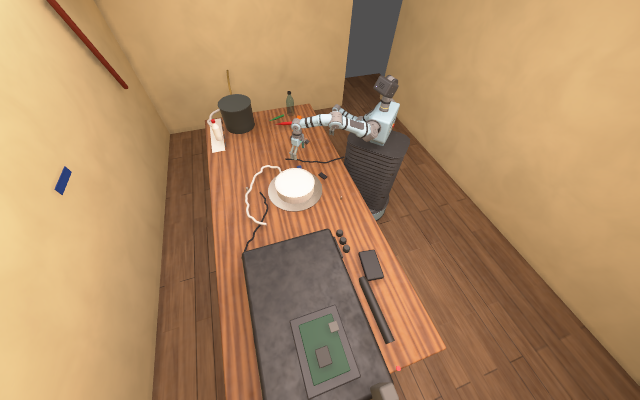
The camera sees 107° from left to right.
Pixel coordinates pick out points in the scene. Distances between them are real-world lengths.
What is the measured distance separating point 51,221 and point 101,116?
1018 mm

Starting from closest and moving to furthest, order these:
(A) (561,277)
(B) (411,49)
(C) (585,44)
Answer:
(C) (585,44)
(A) (561,277)
(B) (411,49)

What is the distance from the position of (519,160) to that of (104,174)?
10.768 feet

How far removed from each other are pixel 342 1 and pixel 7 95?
2.943 meters

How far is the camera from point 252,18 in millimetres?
2570

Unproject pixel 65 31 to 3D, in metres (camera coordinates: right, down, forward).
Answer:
(-1.742, -1.153, 1.632)

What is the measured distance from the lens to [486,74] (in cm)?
218.1

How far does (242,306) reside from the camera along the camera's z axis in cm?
120.8

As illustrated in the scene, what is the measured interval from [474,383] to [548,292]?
1097 mm

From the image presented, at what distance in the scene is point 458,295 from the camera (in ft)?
6.668

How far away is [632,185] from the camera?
1.484m

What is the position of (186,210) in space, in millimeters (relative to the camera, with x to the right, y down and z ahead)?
(-1395, 110, 2491)

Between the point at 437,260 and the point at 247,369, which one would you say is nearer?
the point at 247,369

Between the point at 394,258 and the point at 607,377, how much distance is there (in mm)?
1902

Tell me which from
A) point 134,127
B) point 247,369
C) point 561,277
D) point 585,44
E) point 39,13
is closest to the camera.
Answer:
point 247,369

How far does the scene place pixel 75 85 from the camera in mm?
1596

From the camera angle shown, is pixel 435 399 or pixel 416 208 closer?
pixel 435 399

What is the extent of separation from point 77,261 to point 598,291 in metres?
3.419

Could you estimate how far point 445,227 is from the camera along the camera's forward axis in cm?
244.5

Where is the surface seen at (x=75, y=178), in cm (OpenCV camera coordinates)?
(-143.1, -12.6, 139.5)

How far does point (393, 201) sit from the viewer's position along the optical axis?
263.4 centimetres

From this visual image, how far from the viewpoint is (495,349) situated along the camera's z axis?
1.797 meters

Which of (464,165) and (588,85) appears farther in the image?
(464,165)
